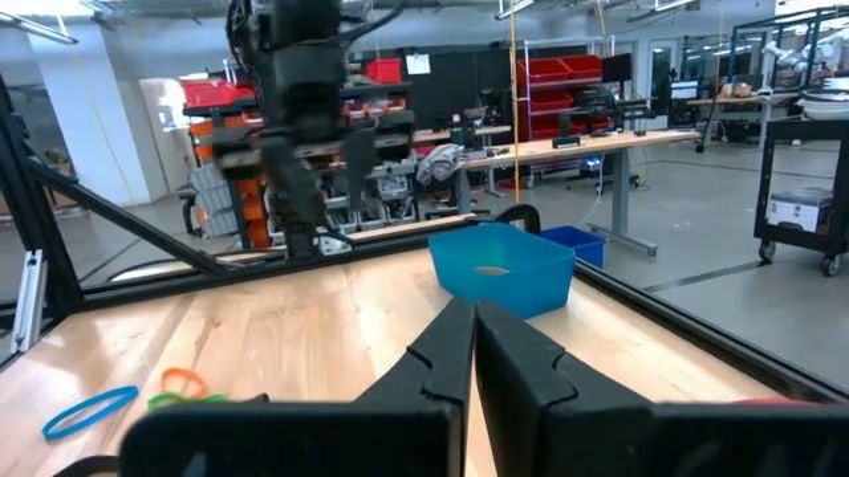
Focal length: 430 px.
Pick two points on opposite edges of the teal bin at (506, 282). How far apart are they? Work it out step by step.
True span ≈ 19.4 cm
Opposite edges: (429, 242), (568, 289)
Span in pixels = √((568 - 429)² + (289 - 242)²) = 147 px
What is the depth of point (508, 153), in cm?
251.0
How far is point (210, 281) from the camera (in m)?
0.698
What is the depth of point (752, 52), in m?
4.807
